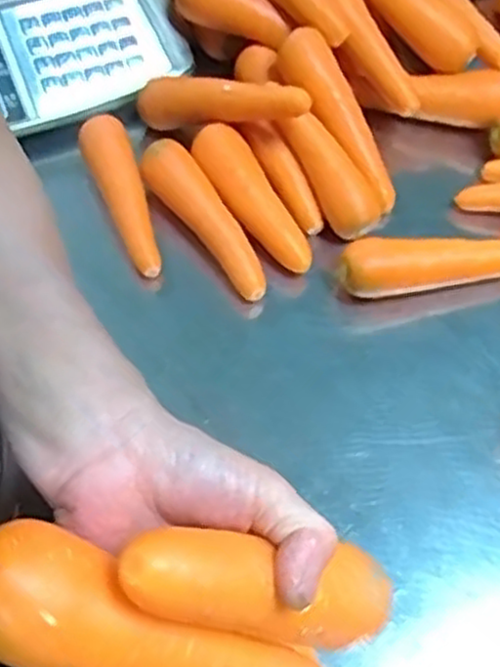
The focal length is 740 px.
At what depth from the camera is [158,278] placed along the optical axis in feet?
2.083

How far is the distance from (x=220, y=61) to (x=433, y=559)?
550mm

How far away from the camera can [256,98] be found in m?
0.665

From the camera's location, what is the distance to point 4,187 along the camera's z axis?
36.1cm

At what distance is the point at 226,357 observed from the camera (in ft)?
1.977

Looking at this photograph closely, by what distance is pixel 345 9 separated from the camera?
744 mm

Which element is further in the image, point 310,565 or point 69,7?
point 69,7

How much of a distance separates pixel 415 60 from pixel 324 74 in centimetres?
12.3

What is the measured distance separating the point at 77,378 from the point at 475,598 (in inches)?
13.02

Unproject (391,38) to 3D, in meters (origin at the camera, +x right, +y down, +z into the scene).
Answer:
(0.137, -0.288, 0.771)

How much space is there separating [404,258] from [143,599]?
1.384ft

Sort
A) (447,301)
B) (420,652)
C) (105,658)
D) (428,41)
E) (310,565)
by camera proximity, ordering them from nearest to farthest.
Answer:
1. (105,658)
2. (310,565)
3. (420,652)
4. (447,301)
5. (428,41)

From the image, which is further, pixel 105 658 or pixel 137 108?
pixel 137 108

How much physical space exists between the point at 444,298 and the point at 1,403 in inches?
16.95

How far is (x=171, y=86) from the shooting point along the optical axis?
2.313 feet

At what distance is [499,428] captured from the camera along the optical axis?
56.8cm

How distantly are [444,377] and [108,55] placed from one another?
1.469ft

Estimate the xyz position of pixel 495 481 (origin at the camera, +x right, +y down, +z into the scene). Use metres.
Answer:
(0.177, 0.108, 0.542)

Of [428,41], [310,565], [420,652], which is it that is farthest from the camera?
[428,41]

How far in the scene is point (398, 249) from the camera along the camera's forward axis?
60.9 cm

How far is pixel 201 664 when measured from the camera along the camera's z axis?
0.274m

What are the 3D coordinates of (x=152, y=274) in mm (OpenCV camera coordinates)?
(-82, -49, 630)

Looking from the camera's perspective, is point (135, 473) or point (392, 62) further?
point (392, 62)
